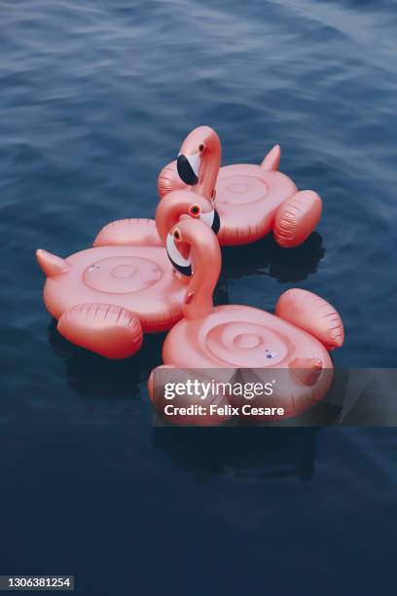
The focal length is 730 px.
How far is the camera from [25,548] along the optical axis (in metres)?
7.23

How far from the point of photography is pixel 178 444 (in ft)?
27.0

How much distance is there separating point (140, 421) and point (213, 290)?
2110 millimetres

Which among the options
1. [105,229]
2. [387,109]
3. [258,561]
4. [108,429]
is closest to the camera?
[258,561]

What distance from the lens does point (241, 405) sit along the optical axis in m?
7.98

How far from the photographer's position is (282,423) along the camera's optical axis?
27.3ft

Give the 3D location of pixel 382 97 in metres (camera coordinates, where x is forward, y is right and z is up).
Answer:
(15.91, 4.04, 4.38)

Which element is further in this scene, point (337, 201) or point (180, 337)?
point (337, 201)

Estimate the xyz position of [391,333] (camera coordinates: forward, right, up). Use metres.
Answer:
(9.86, 2.62, -0.48)

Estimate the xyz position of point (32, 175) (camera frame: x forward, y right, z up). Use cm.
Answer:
(1337, -305, 225)

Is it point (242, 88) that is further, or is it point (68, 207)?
point (242, 88)

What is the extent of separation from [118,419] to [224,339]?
1583mm

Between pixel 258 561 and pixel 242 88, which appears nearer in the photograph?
pixel 258 561

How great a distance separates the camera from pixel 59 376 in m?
9.23

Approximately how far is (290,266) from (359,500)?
14.5 ft

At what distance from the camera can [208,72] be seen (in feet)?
55.3

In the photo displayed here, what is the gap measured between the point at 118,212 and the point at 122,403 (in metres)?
4.54

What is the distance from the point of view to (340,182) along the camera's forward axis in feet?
43.0

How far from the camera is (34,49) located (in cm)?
1795

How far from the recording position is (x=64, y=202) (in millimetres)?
12695

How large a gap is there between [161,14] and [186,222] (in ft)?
41.4

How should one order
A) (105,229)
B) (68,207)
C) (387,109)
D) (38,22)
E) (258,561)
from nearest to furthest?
(258,561), (105,229), (68,207), (387,109), (38,22)

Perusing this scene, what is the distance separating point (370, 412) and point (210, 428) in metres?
1.94
